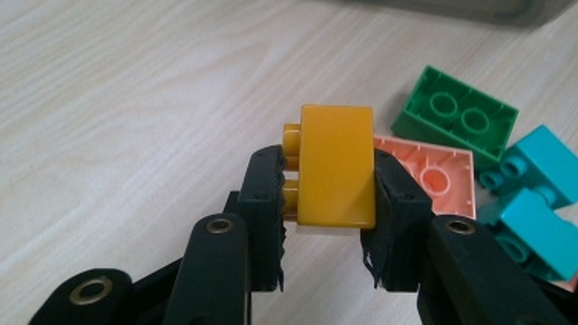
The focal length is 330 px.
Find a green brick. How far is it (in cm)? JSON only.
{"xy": [453, 115], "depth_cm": 15.7}
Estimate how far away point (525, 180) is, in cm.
14.5
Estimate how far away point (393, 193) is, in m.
0.080
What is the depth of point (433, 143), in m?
0.162
